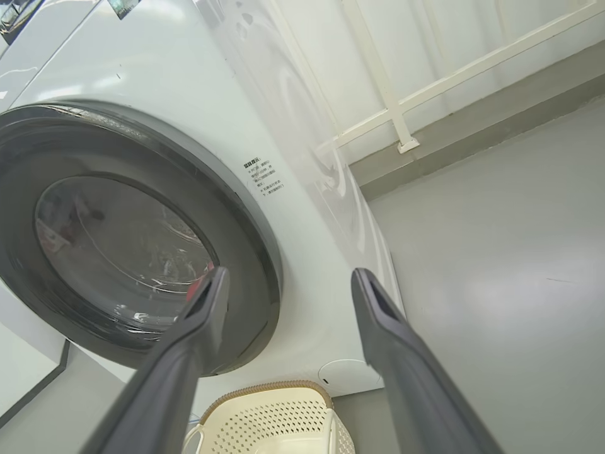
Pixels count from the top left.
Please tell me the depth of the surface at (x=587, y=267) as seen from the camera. Its depth is about 56.1 cm.
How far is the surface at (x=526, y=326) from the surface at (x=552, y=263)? 15.0 cm
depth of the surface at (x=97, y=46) Depth: 29.8 cm.
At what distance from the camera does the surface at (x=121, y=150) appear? Around 31.9 cm.
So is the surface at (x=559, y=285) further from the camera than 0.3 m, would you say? yes
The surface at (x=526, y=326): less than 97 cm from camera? yes
